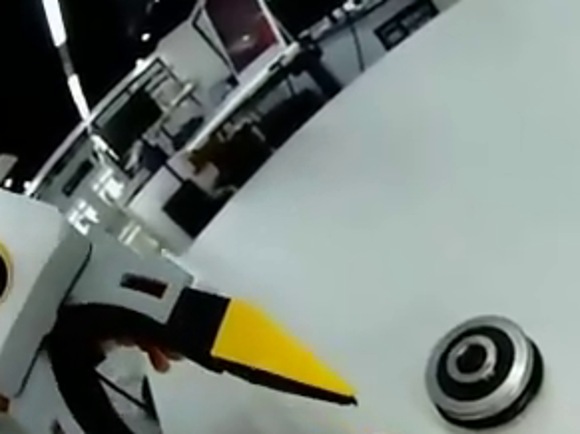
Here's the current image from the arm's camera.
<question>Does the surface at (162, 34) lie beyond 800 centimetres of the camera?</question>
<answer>no</answer>
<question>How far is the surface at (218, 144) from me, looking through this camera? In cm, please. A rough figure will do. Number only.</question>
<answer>360</answer>
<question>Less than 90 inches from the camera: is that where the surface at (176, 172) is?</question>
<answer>no</answer>
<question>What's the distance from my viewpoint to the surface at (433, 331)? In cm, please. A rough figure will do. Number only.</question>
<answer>18</answer>
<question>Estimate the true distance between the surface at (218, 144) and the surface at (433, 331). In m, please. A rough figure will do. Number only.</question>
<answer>3.55</answer>
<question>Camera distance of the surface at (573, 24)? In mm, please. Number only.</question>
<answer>352</answer>
